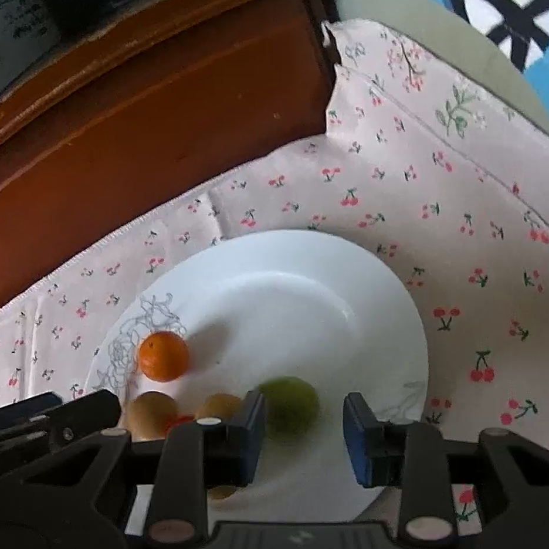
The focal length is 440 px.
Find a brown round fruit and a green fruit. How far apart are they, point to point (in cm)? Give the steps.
Brown round fruit: at (151, 414), depth ≈ 21.0 cm
Green fruit: at (291, 396), depth ≈ 19.5 cm
Offset in the image plane ≈ 7.4 cm
Depth offset = 21.0 − 19.5 = 1.5 cm
Straight-line distance = √(offset in the image plane² + depth offset²) = √(7.4² + 1.5²) = 7.6 cm
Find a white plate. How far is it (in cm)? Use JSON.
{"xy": [264, 306], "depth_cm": 26.3}
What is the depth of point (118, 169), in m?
0.332
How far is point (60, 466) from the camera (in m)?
0.072
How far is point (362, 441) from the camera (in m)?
0.100
